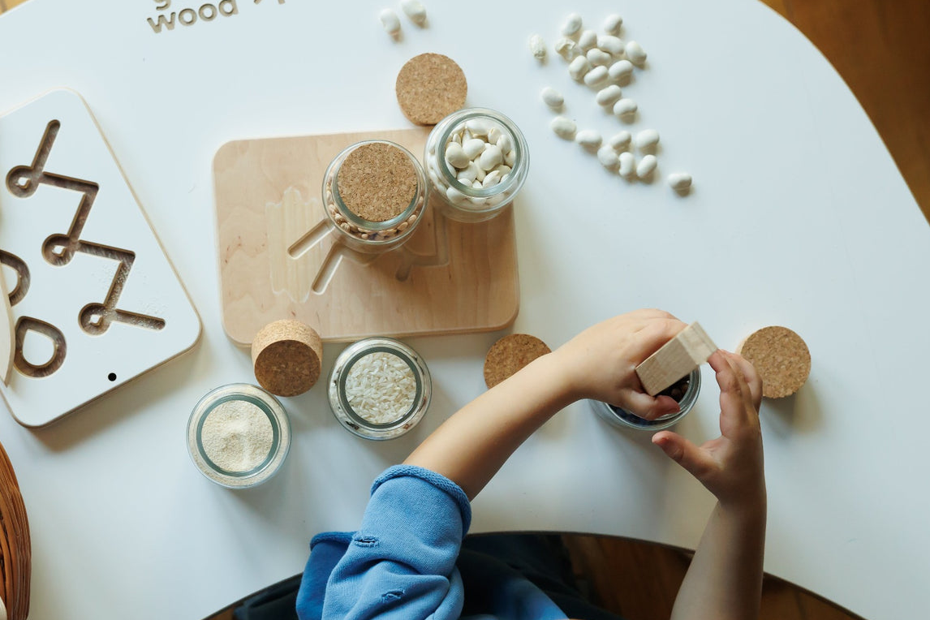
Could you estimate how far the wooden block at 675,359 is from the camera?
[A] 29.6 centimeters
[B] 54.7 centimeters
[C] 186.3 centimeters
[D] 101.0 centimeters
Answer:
B
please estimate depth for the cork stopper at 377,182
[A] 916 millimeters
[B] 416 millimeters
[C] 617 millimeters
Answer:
C
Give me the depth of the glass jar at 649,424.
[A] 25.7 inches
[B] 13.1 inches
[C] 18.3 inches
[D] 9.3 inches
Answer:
A
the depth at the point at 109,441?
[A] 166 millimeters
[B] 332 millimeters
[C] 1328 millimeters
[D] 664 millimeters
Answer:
D
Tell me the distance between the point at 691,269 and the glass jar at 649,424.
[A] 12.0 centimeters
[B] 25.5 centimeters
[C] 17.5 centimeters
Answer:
A
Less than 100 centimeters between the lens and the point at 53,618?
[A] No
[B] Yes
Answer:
B
